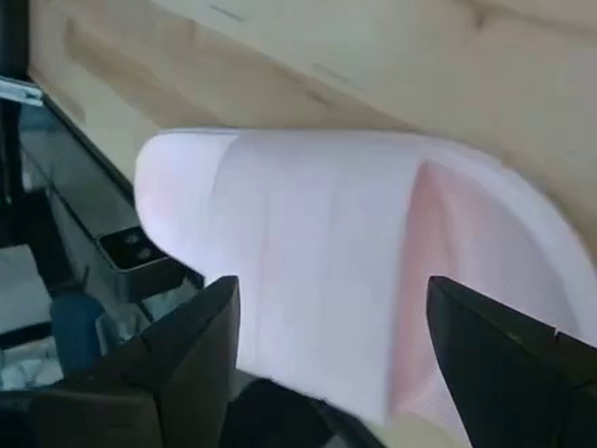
please estimate depth for point <200, 134>
Roughly is fine. Answer: 224 millimetres
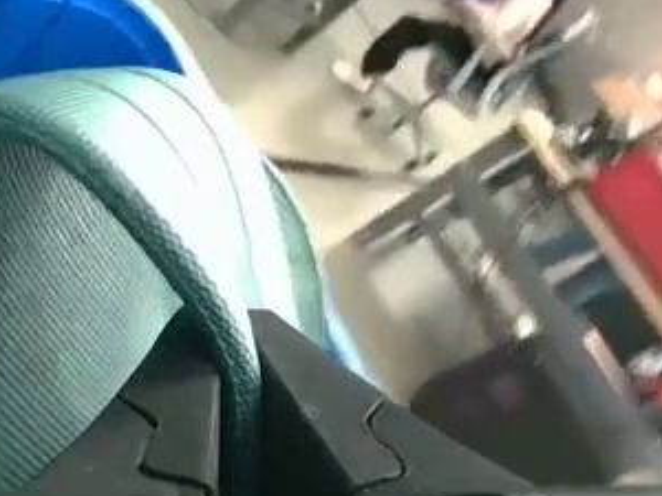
please estimate depth for point <274, 73>
Roughly is fine. Answer: 3406 millimetres
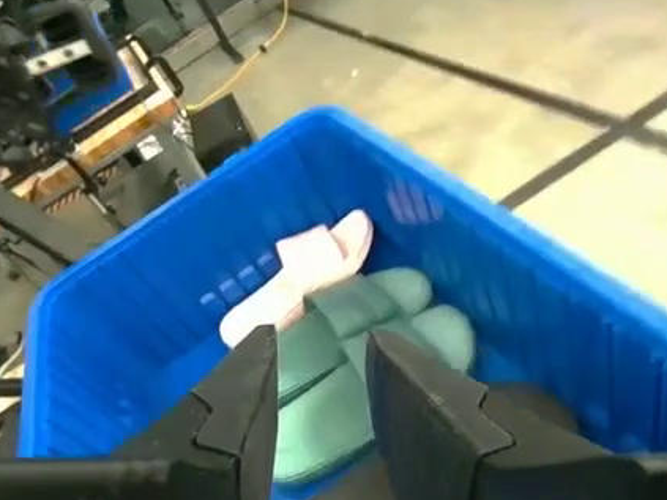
please estimate depth for point <563, 112>
Roughly is fine. Answer: 2098 millimetres
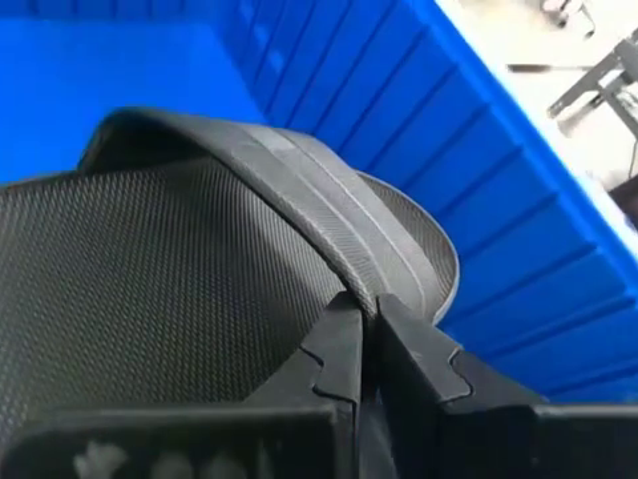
please estimate depth for point <637, 363>
Roughly is fine. Answer: 229 millimetres
